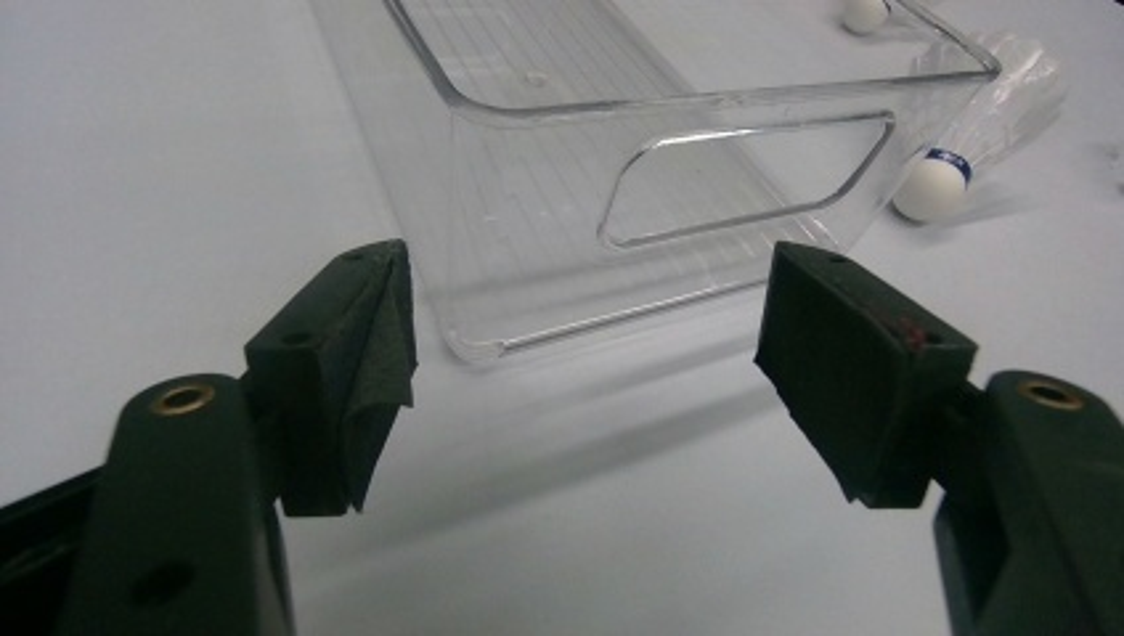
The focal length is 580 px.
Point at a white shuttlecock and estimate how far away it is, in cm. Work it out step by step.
Pixel: (1013, 109)
Edge pixels: (943, 219), (1036, 40)
Size in the image = sqrt((1036 - 943)^2 + (219 - 40)^2) = 202 px
Actual size ≈ 8.0 cm
Depth = focal length * actual size / size in the image = 580 * 8.0 / 202 = 23.0 cm
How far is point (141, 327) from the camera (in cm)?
15.0
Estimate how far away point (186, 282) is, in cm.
16.1
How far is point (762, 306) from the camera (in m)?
0.198
